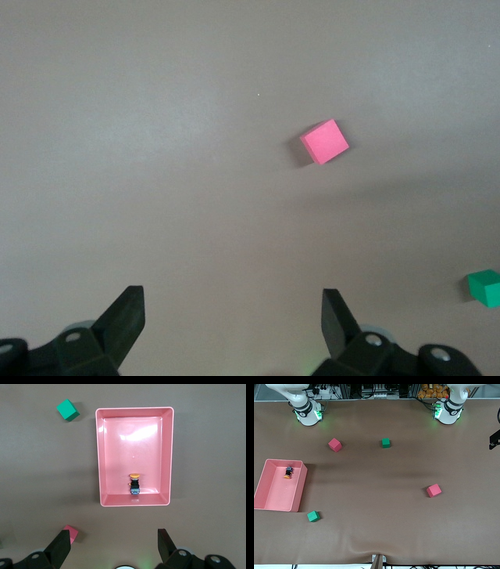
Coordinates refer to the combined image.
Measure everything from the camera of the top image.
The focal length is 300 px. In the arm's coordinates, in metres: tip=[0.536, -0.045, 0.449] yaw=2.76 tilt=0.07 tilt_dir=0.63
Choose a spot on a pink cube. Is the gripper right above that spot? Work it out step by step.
Pink cube: pixel (326, 141)
Where the gripper would land: (255, 189)
Error right in the image ~ 0.129 m
Error up in the image ~ 0.093 m
Image right, in the arm's axes = (cos(yaw), sin(yaw)) = (cos(2.76), sin(2.76)) = (-0.928, 0.372)
Image up, in the arm's axes = (-sin(yaw), cos(yaw)) = (-0.372, -0.928)
Move = error right * image right + error up * image up = 0.129 * (-0.928, 0.372) + 0.093 * (-0.372, -0.928) = (-0.154, -0.038) m
New position = tip + move = (0.536, -0.045) + (-0.154, -0.038) = (0.382, -0.083) m
Distance to move = sqrt((-0.154)**2 + (-0.038)**2) = 0.159 m
Lined up (within 0.02 m)? 0.159 >= 0.02, so no
